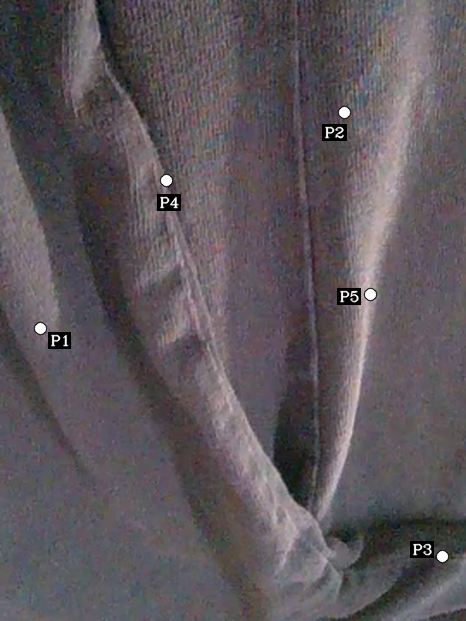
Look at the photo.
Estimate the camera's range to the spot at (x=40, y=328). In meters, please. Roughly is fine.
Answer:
Approx. 0.14 metres.
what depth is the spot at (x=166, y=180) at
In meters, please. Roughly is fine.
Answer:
Approx. 0.13 metres.
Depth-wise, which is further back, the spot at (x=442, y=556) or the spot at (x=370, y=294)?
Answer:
The spot at (x=442, y=556).
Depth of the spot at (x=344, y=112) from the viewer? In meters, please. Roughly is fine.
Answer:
Approx. 0.13 metres.
